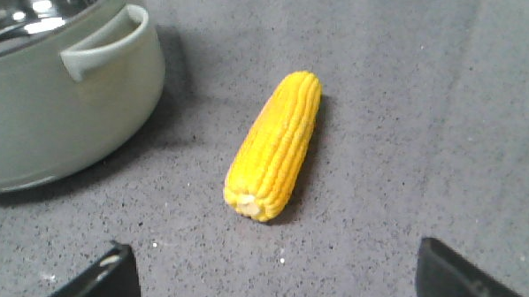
Does the pot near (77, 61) lie on the left-hand or right-hand side of the gripper?
1) left
2) right
1
how much to nudge the hand left or right for the corn
Measure in centimetres.
left: 0.5 cm
What distance along the pointing axis separates the jaws from the corn?
1) 26.8 cm
2) 18.7 cm
2
Should the gripper go up or down in the onboard camera view so it's aimed squarely at the pot?
1) down
2) up
2
Estimate the camera's range to the pot.
1) 9.2 cm
2) 16.4 cm
3) 29.5 cm
4) 52.8 cm
3
